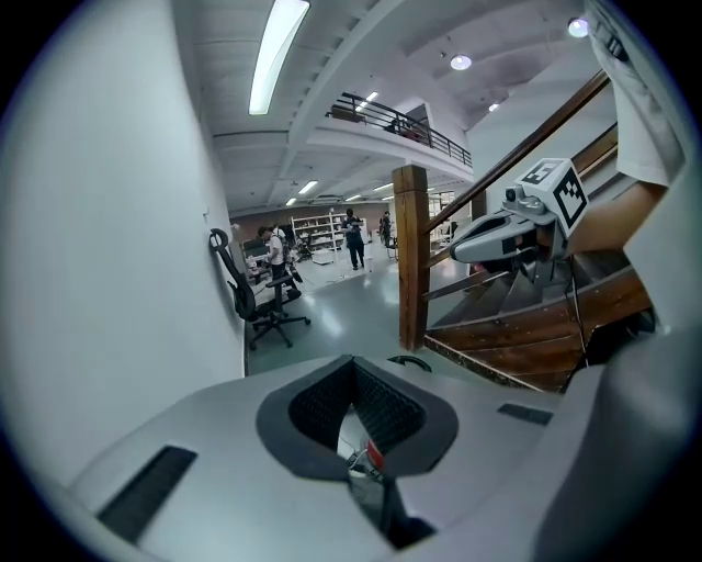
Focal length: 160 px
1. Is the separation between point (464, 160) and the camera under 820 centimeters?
yes
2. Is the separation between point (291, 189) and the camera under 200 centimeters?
no
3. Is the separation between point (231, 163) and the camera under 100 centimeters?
no
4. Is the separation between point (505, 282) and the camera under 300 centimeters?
yes
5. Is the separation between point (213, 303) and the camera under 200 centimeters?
yes
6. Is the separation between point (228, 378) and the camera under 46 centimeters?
no
